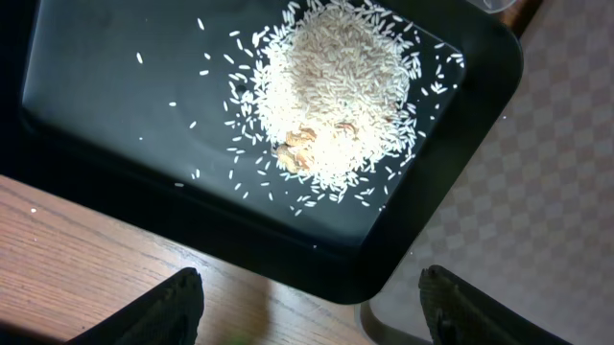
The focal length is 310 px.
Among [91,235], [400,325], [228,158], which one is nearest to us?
[228,158]

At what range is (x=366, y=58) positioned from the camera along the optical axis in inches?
7.52

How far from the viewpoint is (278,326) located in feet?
0.867

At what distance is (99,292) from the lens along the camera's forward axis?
248 millimetres

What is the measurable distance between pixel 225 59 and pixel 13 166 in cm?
13.7

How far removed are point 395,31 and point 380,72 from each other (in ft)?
0.083

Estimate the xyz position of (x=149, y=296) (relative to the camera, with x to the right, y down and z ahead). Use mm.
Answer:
(-39, 30, 75)

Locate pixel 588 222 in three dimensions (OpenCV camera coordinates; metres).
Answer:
(0.212, 0.038, 0.234)

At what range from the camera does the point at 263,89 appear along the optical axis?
19.6 cm

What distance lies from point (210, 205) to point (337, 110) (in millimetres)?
111

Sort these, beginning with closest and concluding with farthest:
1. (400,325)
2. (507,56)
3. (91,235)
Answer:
1. (507,56)
2. (91,235)
3. (400,325)

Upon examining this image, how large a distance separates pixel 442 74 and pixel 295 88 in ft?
0.310

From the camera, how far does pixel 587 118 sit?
208 millimetres

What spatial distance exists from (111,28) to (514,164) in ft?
0.909

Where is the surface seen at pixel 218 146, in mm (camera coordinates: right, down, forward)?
(-61, -18, 209)

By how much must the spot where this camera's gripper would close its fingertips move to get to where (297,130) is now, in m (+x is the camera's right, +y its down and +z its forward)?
(-0.007, -0.062, 0.109)

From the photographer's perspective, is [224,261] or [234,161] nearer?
[224,261]

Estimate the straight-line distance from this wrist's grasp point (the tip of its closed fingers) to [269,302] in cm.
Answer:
17.9

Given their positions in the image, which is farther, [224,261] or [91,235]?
[91,235]

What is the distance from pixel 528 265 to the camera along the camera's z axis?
0.246 m

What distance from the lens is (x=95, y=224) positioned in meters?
0.229

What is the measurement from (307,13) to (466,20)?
0.293 ft

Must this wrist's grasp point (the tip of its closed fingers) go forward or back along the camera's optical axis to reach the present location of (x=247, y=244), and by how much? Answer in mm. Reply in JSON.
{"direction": "forward", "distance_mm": 117}

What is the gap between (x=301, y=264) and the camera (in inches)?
8.78

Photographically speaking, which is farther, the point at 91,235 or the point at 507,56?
the point at 91,235

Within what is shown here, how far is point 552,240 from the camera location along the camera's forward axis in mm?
239

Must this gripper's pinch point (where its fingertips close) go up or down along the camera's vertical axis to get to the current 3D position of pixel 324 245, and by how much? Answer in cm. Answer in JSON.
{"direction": "down", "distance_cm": 2.1}
